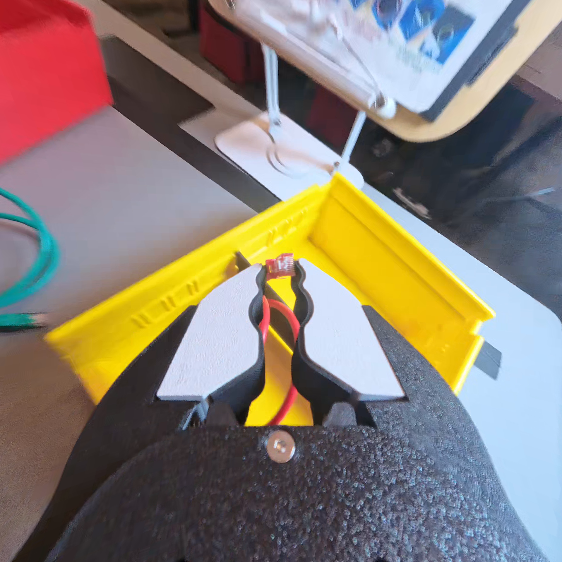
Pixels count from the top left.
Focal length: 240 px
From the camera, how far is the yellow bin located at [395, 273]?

10.7 inches

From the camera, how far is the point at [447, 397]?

2.5 inches

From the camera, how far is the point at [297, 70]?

76.6 inches

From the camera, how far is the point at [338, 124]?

59.3 inches

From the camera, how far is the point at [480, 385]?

11.9 inches

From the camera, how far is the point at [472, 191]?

60.0 inches

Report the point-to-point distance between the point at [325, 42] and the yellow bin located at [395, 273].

9.7 inches

